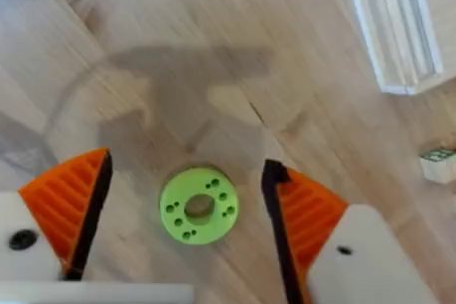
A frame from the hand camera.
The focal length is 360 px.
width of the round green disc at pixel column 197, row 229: 3.4 inches
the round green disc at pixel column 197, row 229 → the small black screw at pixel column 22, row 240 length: 10.6 inches
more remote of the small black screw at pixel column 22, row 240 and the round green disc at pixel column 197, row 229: the round green disc
